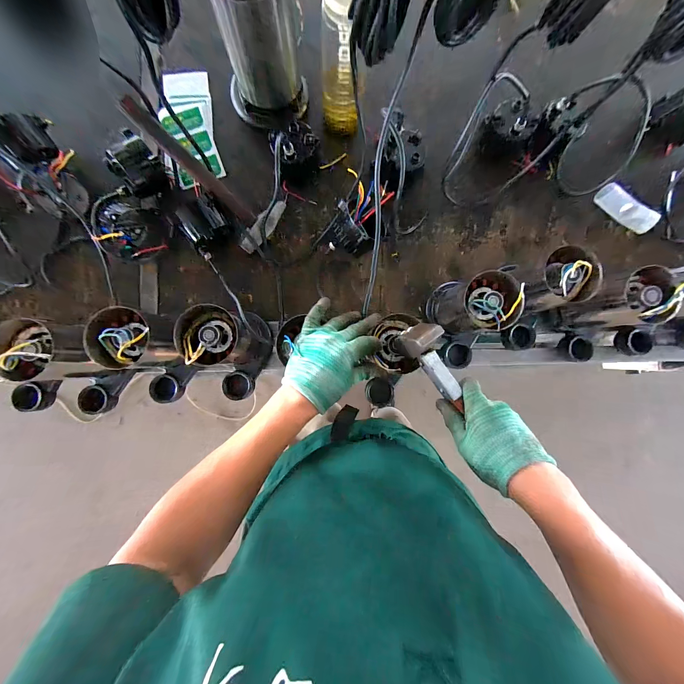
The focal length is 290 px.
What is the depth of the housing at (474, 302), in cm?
52.0
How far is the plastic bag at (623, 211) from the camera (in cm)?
61.1
